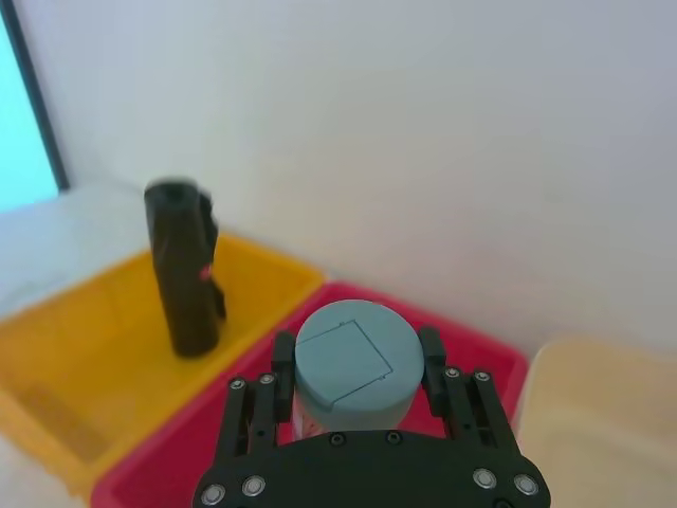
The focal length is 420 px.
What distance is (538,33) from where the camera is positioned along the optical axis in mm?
289

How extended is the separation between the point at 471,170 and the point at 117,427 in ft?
1.166

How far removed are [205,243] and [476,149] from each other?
0.773ft

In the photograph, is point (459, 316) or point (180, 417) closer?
point (180, 417)

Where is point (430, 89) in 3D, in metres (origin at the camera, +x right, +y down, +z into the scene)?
(0.075, -0.138, 0.347)

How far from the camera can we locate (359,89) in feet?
1.254

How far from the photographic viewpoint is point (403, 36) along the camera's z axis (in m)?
0.339

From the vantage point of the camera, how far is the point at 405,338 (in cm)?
16.2

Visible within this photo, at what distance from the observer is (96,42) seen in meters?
0.569

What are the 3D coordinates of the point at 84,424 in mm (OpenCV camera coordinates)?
(-199, 133, 319)

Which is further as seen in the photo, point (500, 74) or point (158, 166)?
point (158, 166)

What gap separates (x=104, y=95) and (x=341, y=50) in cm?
43.4

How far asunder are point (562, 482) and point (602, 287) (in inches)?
6.16

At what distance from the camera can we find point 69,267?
1.620 feet

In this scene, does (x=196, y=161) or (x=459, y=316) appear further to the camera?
(x=196, y=161)

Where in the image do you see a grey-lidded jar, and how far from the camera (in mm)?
(355,356), 156 mm

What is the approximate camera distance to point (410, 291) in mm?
453

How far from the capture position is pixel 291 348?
16.0 centimetres
